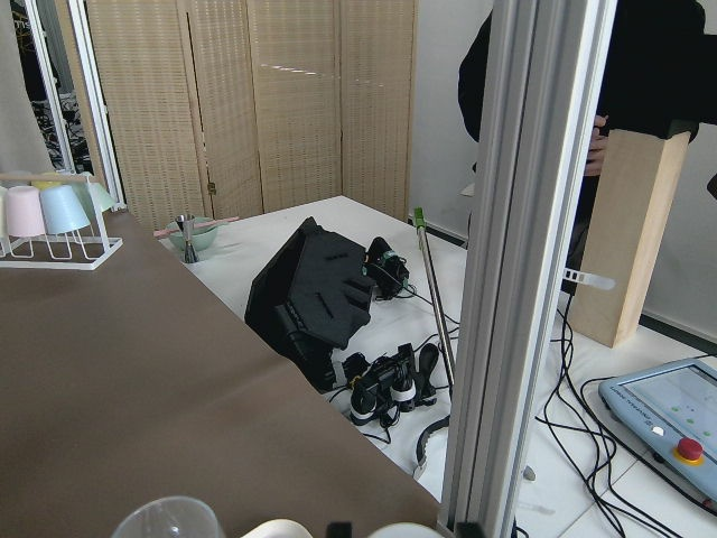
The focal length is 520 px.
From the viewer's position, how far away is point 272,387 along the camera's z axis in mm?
708

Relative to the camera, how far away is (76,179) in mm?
1035

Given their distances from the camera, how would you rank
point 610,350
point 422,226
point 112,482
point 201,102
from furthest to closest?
point 201,102 → point 422,226 → point 610,350 → point 112,482

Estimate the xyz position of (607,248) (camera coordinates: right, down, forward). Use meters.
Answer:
(0.437, -0.034, 0.913)

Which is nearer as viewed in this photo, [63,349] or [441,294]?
[63,349]

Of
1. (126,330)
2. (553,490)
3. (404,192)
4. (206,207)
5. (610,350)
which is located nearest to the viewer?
(553,490)

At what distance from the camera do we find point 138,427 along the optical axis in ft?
2.121

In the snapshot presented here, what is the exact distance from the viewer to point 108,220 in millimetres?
1272

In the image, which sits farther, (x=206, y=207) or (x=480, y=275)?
(x=206, y=207)

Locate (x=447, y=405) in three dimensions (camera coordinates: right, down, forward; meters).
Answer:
(0.138, 0.218, 0.819)

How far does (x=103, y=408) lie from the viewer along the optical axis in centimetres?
67.8

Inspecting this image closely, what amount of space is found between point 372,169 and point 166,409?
6.443 feet

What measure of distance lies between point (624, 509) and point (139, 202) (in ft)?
5.517

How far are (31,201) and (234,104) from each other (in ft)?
3.628

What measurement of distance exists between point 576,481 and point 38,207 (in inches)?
40.49

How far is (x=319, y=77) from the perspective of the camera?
2185 mm

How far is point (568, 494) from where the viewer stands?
2.211 feet

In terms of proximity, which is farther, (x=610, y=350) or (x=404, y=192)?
(x=404, y=192)

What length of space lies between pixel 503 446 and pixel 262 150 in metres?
1.948

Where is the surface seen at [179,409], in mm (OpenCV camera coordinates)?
(-234, 185, 674)

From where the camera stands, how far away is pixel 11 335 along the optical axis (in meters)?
0.827

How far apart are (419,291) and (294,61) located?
1366 mm

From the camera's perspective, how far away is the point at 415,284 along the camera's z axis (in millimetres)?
1173
